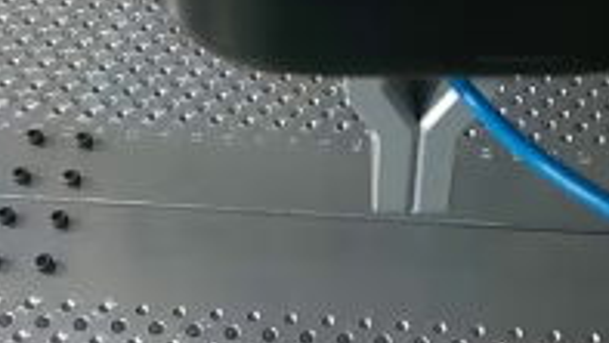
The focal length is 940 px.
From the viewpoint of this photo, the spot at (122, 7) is 66.0 cm away.
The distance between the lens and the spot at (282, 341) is 49.4 cm.
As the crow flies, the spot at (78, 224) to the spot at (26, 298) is 5.3 cm.
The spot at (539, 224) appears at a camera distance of 53.9 cm.
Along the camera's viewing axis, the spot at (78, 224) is 54.3 cm out.
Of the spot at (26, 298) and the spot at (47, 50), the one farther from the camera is the spot at (47, 50).
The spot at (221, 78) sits 61.5 cm from the camera.
